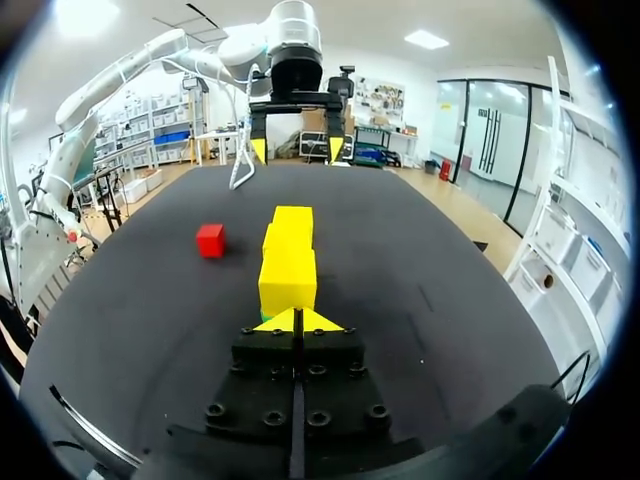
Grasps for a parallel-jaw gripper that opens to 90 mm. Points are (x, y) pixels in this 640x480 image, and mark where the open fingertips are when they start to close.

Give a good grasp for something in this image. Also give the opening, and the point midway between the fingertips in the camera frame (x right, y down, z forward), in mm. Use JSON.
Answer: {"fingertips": [[195, 245], [231, 244]], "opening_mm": 52, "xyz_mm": [-121, 17, 259]}

